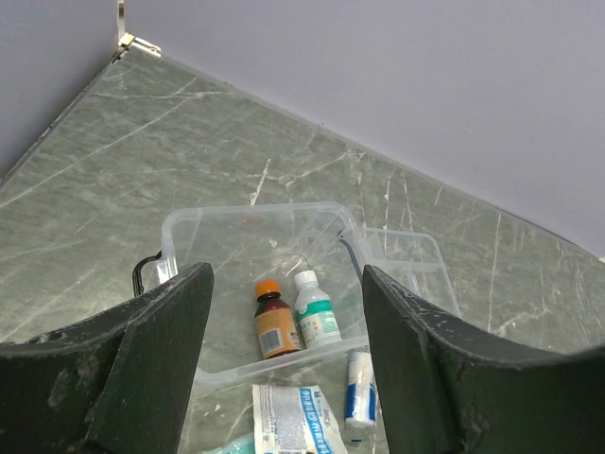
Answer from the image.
Is the camera closer to the point at (227, 255) than to the point at (444, 357)? True or false? -> false
which is deeper the point at (375, 35) or the point at (83, 353) -> the point at (375, 35)
What's the distance from my viewpoint to the point at (457, 102) (mm)? -> approx. 625 millimetres
Which of the point at (203, 259) and the point at (235, 391) is at the front, depth-wise? -> the point at (235, 391)
